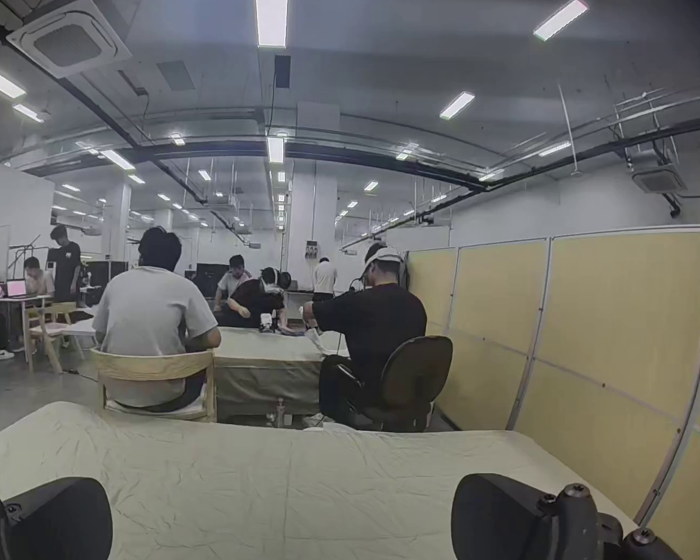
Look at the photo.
Not the pixel distance, the real one: how far is pixel <226, 409> from pixel <31, 407> in meters? Leave out the unit.
1.59
I want to know how far pixel <506, 293> is from pixel <208, 116>. In meters, please. Leave out the unit.
6.46
Find the real distance, not the image one, between pixel <360, 493> and pixel <77, 371>. In meters, please. Leave out the unit.
3.05
So how far away from us is pixel <360, 493> in this picture in meters? Leave out the unit.
0.66
Which is farther out, pixel <226, 409> or pixel <195, 218>?
pixel <195, 218>
What is the distance between the camera and pixel <208, 116> in meters? Leave out the unit.
5.54
